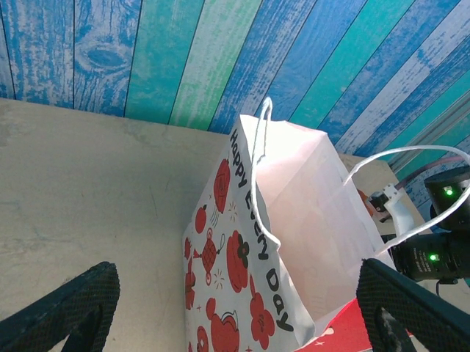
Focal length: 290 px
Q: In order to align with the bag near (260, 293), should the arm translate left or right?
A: right
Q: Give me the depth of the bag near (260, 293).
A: about 22.2 cm
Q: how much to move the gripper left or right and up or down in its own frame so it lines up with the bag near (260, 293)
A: 1.7 cm to the right, 10.9 cm down
